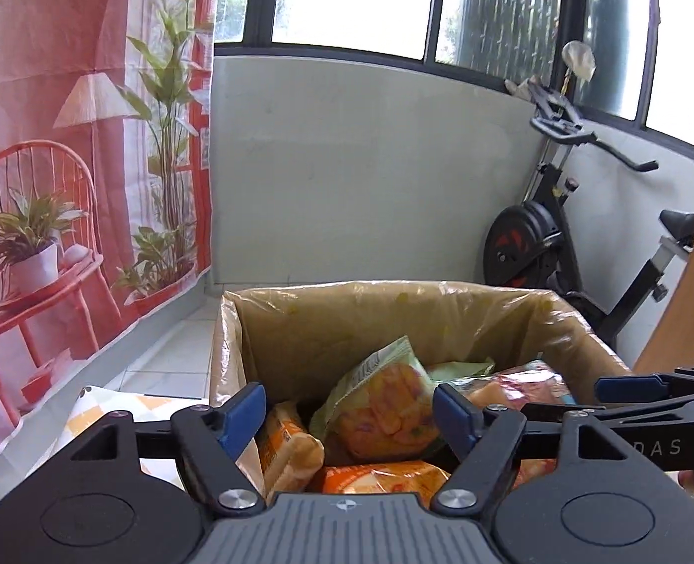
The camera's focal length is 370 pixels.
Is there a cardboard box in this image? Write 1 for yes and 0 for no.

1

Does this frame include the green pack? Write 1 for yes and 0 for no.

1

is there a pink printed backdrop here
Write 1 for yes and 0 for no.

1

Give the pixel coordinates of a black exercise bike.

column 543, row 244

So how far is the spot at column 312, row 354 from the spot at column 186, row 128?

103.6 centimetres

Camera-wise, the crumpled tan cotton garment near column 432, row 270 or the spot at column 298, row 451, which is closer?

I can't spot any crumpled tan cotton garment.

